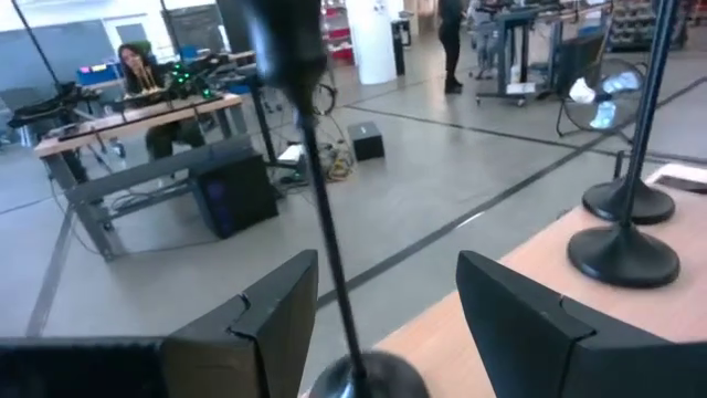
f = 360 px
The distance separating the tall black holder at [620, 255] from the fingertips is 24 centimeters.
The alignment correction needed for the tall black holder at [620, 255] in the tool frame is 18 centimeters right and 7 centimeters down.
